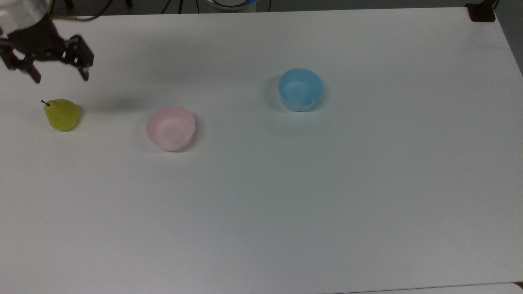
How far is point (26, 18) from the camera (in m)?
0.550
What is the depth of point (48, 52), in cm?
63.8
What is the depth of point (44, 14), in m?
0.594
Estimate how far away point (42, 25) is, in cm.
58.6
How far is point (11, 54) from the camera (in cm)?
65.4
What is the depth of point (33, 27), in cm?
57.6
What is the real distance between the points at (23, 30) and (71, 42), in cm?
8.1
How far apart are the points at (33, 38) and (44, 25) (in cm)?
2.7
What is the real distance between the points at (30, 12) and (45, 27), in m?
0.045
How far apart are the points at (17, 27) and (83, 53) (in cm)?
10.6
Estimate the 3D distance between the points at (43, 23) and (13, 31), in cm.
4.5
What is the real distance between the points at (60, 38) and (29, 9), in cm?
9.3
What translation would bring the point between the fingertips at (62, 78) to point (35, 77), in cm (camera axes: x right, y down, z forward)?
-4.0, 0.3, -2.4
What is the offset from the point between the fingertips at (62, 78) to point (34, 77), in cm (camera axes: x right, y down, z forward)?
-4.1, 0.4, -2.5
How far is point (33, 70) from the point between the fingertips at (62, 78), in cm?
5.1
